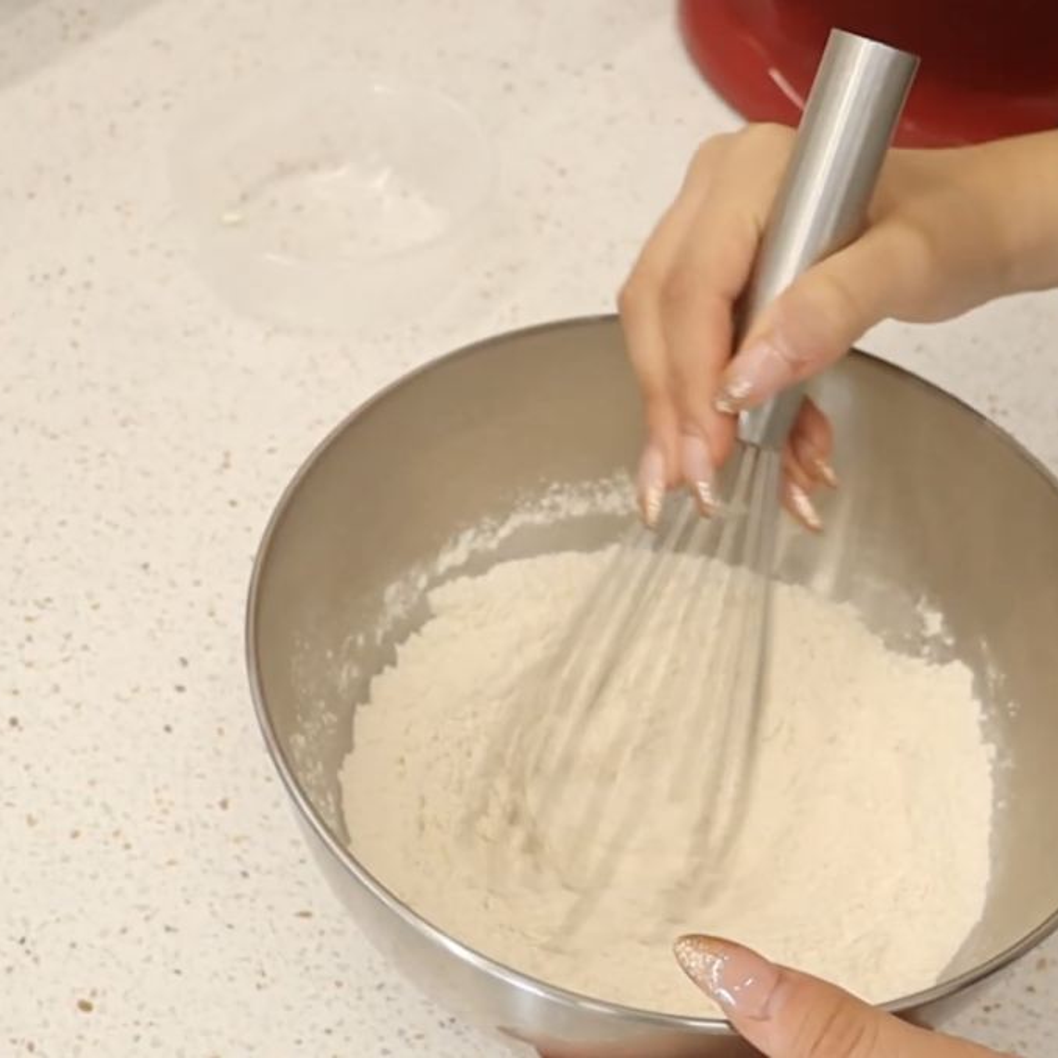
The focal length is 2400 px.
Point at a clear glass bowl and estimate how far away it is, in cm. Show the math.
Location: (333, 197)
Edges: (175, 197), (490, 200)
Apparent size = √((490 - 175)² + (200 - 197)²) = 315 px
Real size ≈ 11.2 cm
Depth = focal length × real size / apparent size = 2400 × 11.2 / 315 = 85.3 cm
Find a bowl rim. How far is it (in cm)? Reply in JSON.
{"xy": [626, 1010], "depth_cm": 55.7}
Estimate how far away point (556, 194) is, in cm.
87.2
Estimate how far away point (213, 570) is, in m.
0.739
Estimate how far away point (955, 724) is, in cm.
72.7
